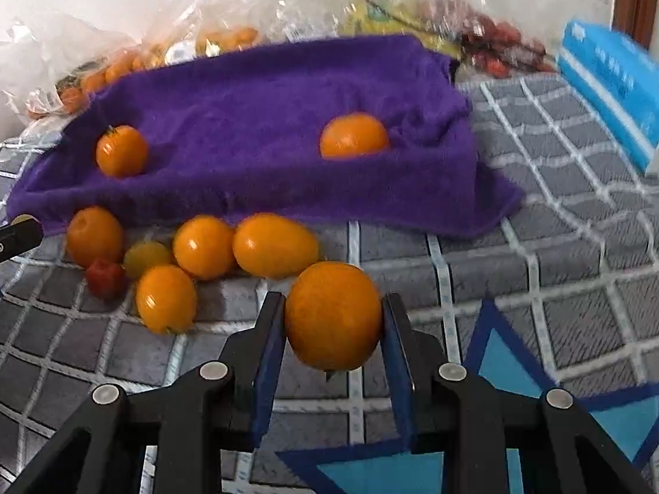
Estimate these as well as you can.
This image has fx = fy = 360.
Question: Suppose the blue tissue pack leans over sideways onto the orange near column 333, row 303. Which side of the blue tissue pack should be propped, left or right, camera's view?
Answer: left

Question: If the orange near column 333, row 303 were nudged slightly rightward in the image, would it get farther sideways from the blue tissue pack?
Answer: no

Question: In a y-up frame laid over the photo, is the y component of the offset vector from the blue tissue pack toward the orange near column 333, row 303 positive or negative?
Answer: negative

Question: Starting from the centre of the picture, which direction leads toward the checkered cloth near column 624, row 277, right or left?
Answer: right

Question: Is the claim 'the orange near column 333, row 303 is nearer the camera than the blue tissue pack' true?
Answer: yes

